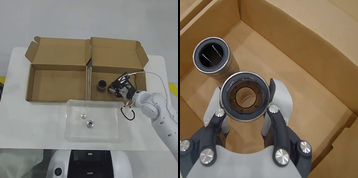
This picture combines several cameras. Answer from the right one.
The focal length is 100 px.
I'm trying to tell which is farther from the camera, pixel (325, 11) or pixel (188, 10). pixel (325, 11)
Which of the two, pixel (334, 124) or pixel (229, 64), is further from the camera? pixel (334, 124)
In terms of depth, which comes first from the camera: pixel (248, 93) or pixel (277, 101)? pixel (277, 101)
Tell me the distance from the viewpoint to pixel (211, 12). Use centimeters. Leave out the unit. 14.3
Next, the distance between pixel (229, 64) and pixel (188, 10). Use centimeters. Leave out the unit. 11.9
